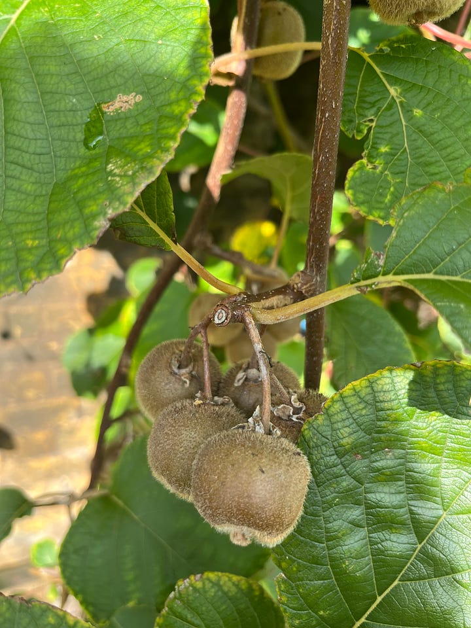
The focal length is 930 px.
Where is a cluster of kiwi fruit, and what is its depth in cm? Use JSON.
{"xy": [227, 439], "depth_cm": 37.6}
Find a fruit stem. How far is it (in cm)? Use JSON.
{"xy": [261, 368], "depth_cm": 37.4}
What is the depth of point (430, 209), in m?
0.403
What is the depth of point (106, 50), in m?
0.379
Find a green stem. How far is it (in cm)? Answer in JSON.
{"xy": [328, 298], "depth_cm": 40.2}
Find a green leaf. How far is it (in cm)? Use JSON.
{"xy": [141, 542], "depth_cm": 55.3}
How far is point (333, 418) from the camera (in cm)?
40.2
